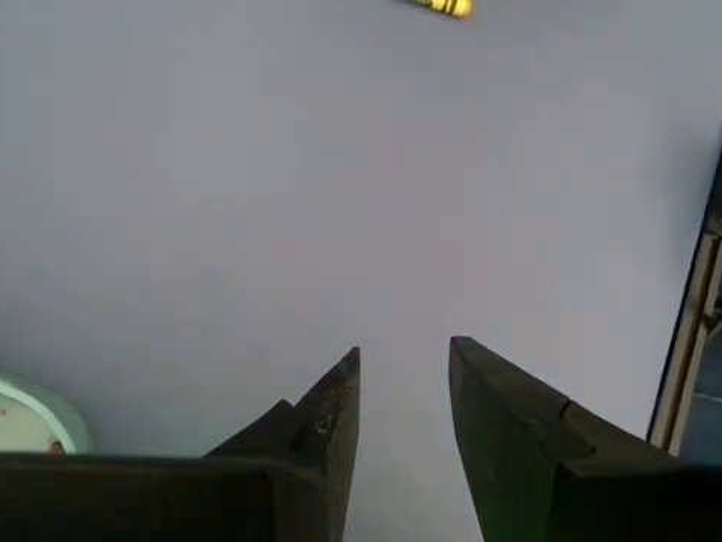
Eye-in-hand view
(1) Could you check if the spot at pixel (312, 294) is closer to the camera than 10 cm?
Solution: No.
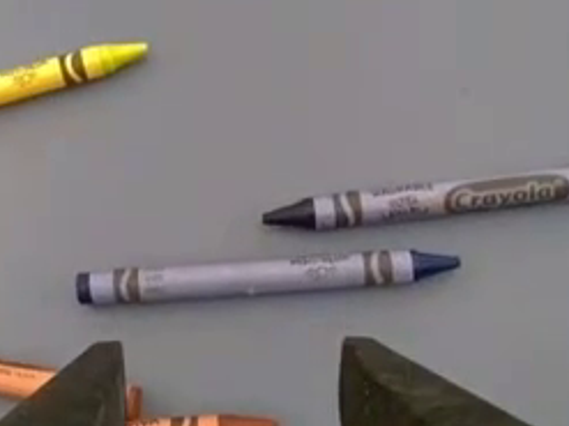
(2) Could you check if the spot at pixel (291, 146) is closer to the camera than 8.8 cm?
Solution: No.
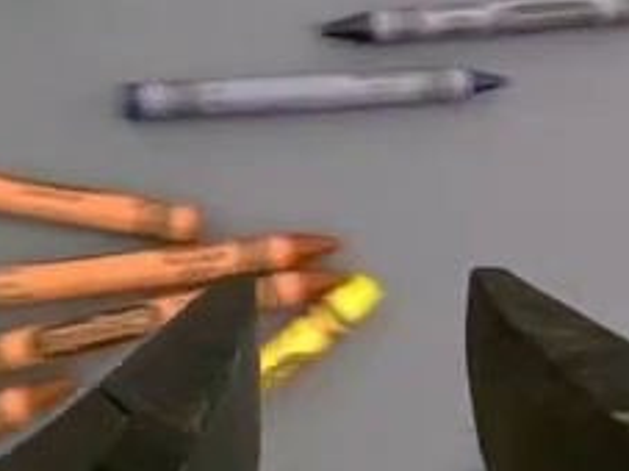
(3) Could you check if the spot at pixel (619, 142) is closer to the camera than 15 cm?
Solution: No.
